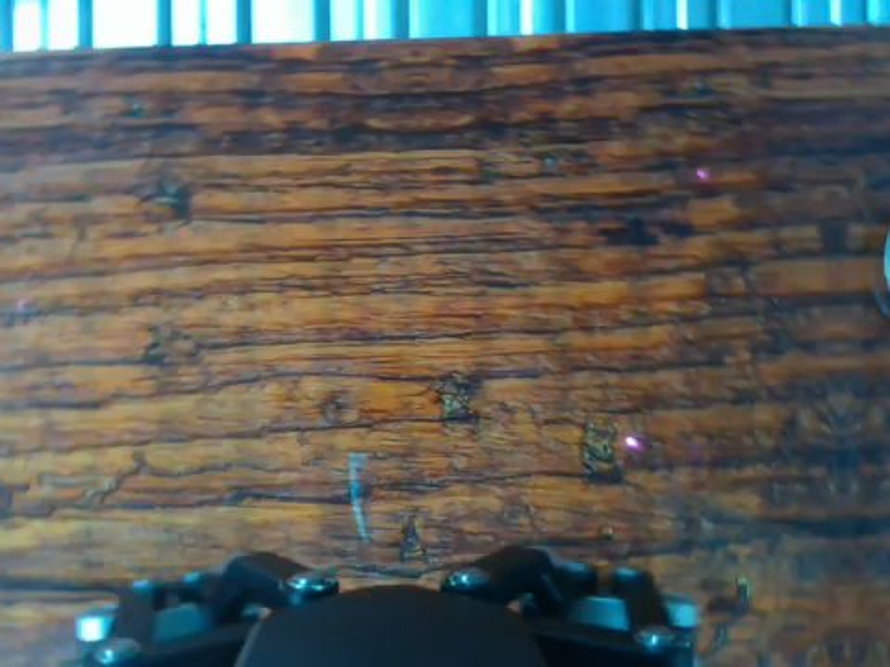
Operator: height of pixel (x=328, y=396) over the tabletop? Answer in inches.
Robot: 0.0
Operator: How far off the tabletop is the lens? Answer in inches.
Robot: 16.8
